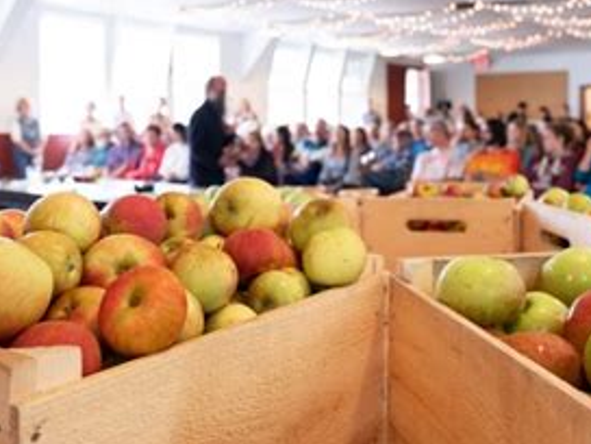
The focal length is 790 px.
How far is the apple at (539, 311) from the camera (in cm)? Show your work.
Edge pixels: (519, 312), (568, 312)
Physical size ≈ 8.0 cm
Size in the image = 568 - 519 = 49 px
Distance = focal length · physical size / size in the image = 790 · 8.0 / 49 = 129.0 cm
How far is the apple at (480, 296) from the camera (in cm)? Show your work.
Edge pixels: (434, 291), (526, 291)
Physical size ≈ 14.9 cm
Size in the image = 526 - 434 = 92 px
Distance = focal length · physical size / size in the image = 790 · 14.9 / 92 = 127.9 cm
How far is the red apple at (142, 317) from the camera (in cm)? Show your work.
Edge pixels: (142, 265), (142, 356)
Physical size ≈ 11.4 cm
Size in the image = 356 - 265 = 91 px
Distance = focal length · physical size / size in the image = 790 · 11.4 / 91 = 99.0 cm
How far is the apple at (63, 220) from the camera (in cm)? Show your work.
Edge pixels: (28, 209), (100, 234)
Physical size ≈ 12.1 cm
Size in the image = √((100 - 28)² + (234 - 209)²) = 76 px
Distance = focal length · physical size / size in the image = 790 · 12.1 / 76 = 125.8 cm
